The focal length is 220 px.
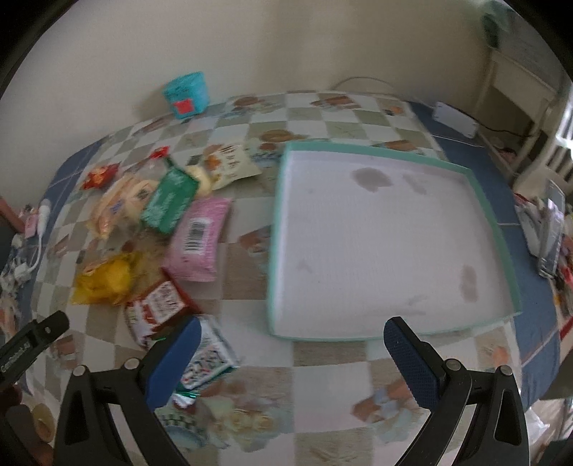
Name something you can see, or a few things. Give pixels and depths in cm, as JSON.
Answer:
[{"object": "teal box", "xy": [186, 93], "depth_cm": 32.7}, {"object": "small white packet", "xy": [208, 357], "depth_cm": 15.2}, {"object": "teal-rimmed white tray", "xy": [276, 229], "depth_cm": 20.3}, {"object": "red carton-like packet", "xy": [159, 305], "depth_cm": 17.4}, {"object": "green packet", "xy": [170, 201], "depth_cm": 20.0}, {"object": "pink packet", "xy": [197, 238], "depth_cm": 19.1}]

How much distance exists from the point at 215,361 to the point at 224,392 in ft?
0.130

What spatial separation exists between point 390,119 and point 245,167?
31.9 centimetres

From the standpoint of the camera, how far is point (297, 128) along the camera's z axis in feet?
1.084

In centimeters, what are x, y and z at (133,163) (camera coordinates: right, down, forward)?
(-30.4, -17.1, 32.0)

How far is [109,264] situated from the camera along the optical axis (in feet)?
0.580

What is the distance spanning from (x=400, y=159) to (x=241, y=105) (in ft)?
1.122

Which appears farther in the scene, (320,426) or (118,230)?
(118,230)

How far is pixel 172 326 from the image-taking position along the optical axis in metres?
0.175

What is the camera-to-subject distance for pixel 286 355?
177 mm

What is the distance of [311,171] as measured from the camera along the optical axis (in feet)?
0.899

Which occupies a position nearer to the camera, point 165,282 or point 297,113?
point 165,282

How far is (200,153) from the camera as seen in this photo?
31.0 cm

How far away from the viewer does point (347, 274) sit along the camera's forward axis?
20.9cm

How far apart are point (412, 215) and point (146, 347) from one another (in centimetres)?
32.7

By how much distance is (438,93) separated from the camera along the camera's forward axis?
1.222 feet

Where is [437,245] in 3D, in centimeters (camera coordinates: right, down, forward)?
(17.3, -0.8, 22.0)

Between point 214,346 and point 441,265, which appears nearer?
point 214,346
